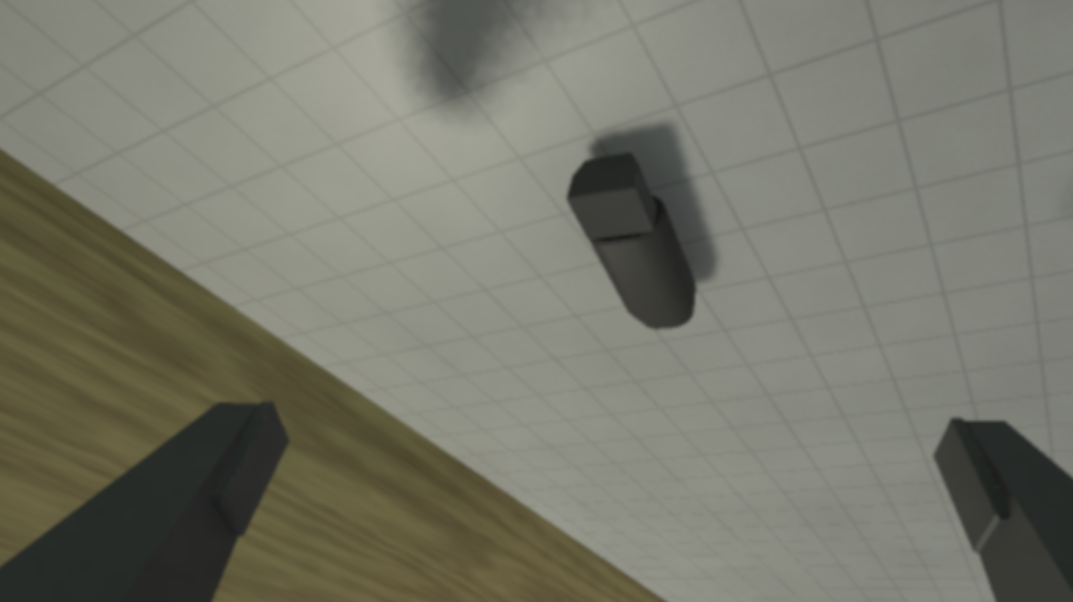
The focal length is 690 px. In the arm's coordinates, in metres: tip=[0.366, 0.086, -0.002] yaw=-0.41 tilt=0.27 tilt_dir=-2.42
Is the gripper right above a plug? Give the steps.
Plug: pixel (634, 240)
Spot straight below the gripper: (636, 273)
Offset right in the picture ≈ -0.001 m
Offset up in the picture ≈ 0.009 m
Picture right, in the arm's axes = (cos(yaw), sin(yaw)) = (cos(-0.41), sin(-0.41)) = (0.917, -0.399)
Picture up, in the arm's axes = (-sin(yaw), cos(yaw)) = (0.399, 0.917)
Move = offset right · picture right + offset up · picture up = -0.001 · (0.917, -0.399) + 0.009 · (0.399, 0.917) = (0.003, 0.009) m
Target = tip + move = (0.366, 0.086) + (0.003, 0.009) = (0.369, 0.095) m
Length of the move = √(0.003² + 0.009²) = 0.009 m
Lined up (within 0.02 m)? 0.009 < 0.02, so yes
